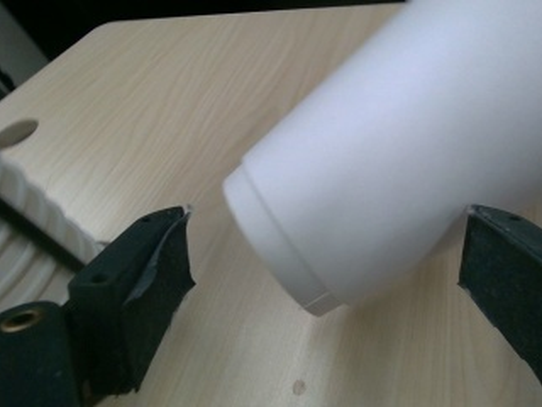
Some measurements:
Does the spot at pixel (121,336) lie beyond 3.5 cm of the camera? yes
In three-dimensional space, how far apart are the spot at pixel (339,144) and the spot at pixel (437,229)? about 4.3 cm
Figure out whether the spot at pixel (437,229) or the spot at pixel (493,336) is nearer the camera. the spot at pixel (437,229)
